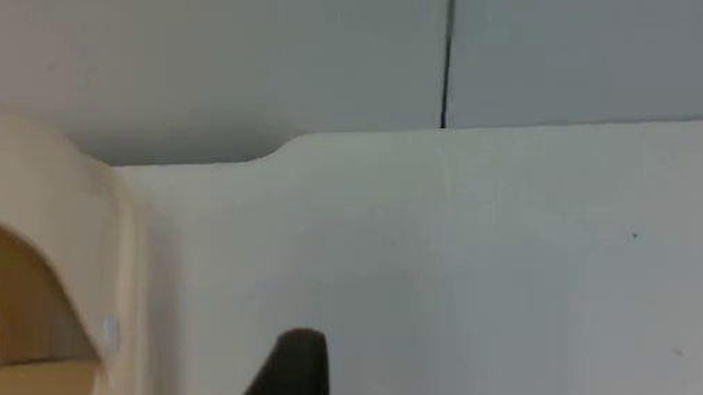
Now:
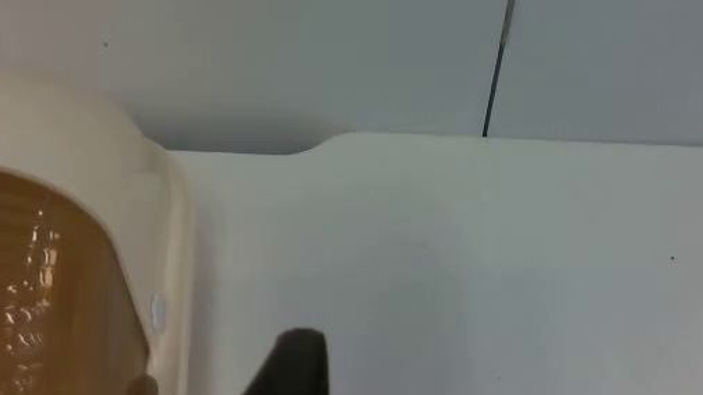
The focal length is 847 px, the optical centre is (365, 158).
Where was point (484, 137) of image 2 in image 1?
[443, 128]
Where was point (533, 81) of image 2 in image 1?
[484, 68]
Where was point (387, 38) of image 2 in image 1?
[333, 37]
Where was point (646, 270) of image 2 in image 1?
[610, 246]
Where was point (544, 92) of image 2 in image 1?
[496, 78]
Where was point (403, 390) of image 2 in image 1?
[375, 388]
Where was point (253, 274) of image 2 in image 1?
[218, 285]
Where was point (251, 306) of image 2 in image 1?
[218, 317]
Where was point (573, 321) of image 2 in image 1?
[541, 304]
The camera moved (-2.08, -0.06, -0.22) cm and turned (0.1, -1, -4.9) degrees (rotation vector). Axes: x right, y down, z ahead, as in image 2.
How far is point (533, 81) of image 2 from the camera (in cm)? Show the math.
Same point in image 1: (484, 68)
Lens distortion: small
Without the rotation = (484, 68) rotated by (-0.1, 1, 4.9) degrees = (506, 80)
Parallax in x = 506 - 533 = -27 px
Pixels from centre = 506 - 365 = 141 px
Depth = (focal length * move right - pixels from centre * move ahead) / parallax = (847 * (-2.08) - 141 * (-0.22)) / (-27) = (-1761.76 - (-31.02)) / (-27) = -1730.74 / (-27) = 64.1 cm
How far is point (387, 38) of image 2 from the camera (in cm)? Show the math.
Same point in image 1: (333, 37)
Lens distortion: small
Without the rotation = (333, 37) rotated by (-0.1, 1, 4.9) degrees = (358, 37)
Parallax in x = 358 - 387 = -29 px
Pixels from centre = 358 - 365 = -7 px
Depth = (focal length * move right - pixels from centre * move ahead) / parallax = (847 * (-2.08) - (-7) * (-0.22)) / (-29) = (-1761.76 - 1.54) / (-29) = -1763.3 / (-29) = 60.8 cm
